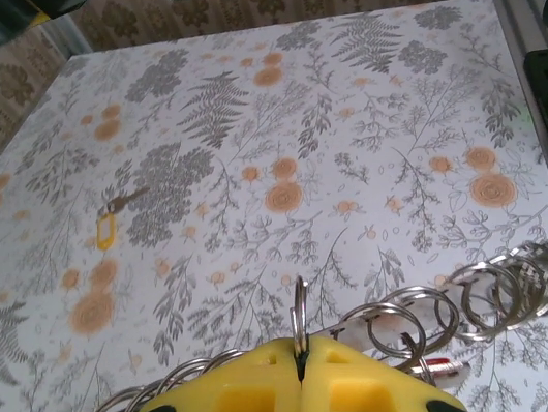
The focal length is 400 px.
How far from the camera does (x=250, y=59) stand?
1.961 feet

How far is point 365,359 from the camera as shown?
78 millimetres

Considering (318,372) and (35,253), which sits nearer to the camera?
(318,372)

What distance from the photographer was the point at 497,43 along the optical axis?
1.584 feet

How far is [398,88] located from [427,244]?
0.720 feet

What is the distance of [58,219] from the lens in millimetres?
493

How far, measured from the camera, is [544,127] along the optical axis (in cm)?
39.2

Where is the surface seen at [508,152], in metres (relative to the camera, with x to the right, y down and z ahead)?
(0.231, -0.053, 0.385)

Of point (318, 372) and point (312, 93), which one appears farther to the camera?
point (312, 93)

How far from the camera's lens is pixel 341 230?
1.252 feet

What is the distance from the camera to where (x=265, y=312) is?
0.35 meters

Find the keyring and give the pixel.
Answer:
[298,309]

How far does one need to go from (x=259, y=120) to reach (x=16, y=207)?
1.086ft

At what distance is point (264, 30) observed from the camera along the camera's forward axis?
63.7 centimetres

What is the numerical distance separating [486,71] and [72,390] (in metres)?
0.54

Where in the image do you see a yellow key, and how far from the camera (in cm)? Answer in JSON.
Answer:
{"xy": [104, 229], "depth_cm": 46.1}

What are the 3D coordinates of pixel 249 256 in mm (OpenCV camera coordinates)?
(-23, 49, 391)

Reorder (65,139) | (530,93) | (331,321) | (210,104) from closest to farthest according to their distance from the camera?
(331,321), (530,93), (210,104), (65,139)

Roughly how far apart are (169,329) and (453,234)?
0.27 metres
